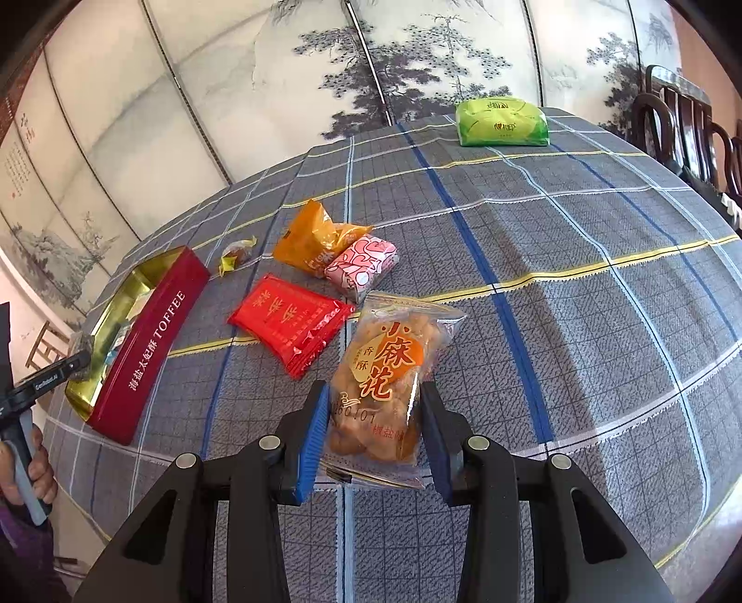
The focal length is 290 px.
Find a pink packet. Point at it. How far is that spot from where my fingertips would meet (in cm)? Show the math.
Where the fingertips would meet: at (374, 393), depth ≈ 12.9 cm
Pink packet: at (362, 264), depth ≈ 19.7 cm
Forward = object depth − fingertip depth = 19.7 − 12.9 = 6.8 cm
Right of the fingertips ≈ -0.8 cm
Down from the fingertips ≈ -7.1 cm
Distance = √(forward² + right² + down²) = √(6.8² + (-0.8)² + (-7.1)²) = 9.9 cm
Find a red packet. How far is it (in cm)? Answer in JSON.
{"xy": [288, 319], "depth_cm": 20.1}
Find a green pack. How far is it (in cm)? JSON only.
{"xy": [501, 123], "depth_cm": 30.0}
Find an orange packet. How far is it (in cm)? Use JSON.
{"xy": [315, 236], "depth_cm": 21.1}
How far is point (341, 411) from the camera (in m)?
0.109
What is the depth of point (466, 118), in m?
0.314
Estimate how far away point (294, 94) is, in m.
0.551
